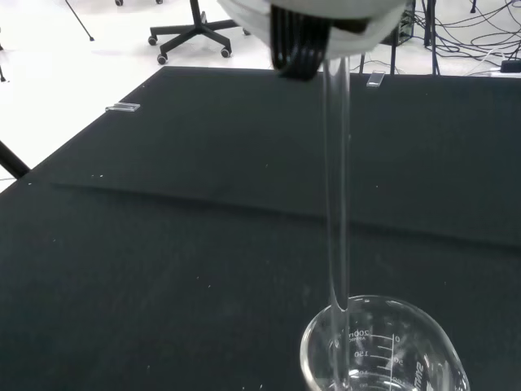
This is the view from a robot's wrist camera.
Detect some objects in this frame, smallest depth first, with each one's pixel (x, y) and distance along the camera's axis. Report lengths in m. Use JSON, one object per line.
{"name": "glass beaker", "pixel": [395, 345], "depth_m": 0.254}
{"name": "clear plastic clip", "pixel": [375, 79], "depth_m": 0.686}
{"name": "clear plastic clip", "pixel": [123, 107], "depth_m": 0.701}
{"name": "black office chair", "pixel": [200, 26], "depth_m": 2.922}

